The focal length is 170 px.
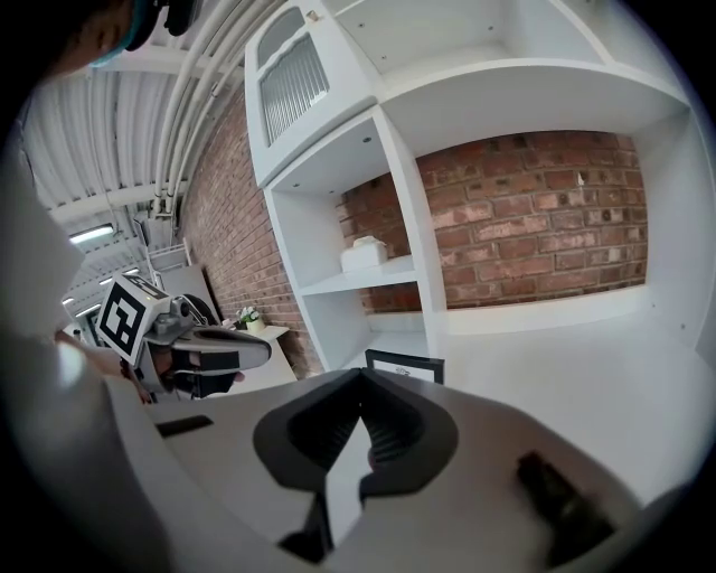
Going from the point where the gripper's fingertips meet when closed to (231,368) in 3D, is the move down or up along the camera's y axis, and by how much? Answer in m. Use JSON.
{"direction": "down", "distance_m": 0.033}

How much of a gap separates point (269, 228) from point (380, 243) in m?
0.730

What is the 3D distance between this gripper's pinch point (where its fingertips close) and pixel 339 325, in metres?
0.365

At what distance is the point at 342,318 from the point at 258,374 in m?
0.708

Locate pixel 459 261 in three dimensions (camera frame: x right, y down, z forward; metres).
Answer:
(0.297, -0.075, 0.468)

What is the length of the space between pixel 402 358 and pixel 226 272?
169.1cm

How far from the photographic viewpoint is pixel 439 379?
0.238 m

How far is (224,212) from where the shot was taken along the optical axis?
1.050 m

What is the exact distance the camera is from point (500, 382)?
0.831 ft

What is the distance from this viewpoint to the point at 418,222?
22.4cm

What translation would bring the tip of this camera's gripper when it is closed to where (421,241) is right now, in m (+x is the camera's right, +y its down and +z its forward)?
(0.087, -0.113, 0.109)

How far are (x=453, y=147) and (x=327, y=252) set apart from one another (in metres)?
0.478

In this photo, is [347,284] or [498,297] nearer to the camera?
[347,284]

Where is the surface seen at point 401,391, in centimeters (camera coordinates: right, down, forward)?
(1.9, 5.2, 7.4)

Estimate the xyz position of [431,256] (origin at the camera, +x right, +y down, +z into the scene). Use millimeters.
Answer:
(122, -51, 281)

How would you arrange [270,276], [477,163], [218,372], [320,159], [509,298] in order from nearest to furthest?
1. [218,372]
2. [320,159]
3. [477,163]
4. [509,298]
5. [270,276]

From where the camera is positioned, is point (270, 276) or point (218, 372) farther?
point (270, 276)

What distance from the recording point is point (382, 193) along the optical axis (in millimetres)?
508

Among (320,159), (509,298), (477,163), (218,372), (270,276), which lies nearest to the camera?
(218,372)

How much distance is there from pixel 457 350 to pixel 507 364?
129mm

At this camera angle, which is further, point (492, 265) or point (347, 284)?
point (492, 265)

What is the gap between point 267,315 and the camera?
1.115 meters

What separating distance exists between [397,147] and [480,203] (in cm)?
33.9

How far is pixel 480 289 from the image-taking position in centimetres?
45.9

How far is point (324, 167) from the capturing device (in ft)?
0.969

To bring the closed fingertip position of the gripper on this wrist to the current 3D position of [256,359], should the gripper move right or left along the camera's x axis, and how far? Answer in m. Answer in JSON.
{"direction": "left", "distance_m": 0.108}

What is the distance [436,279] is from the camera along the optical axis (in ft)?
1.020
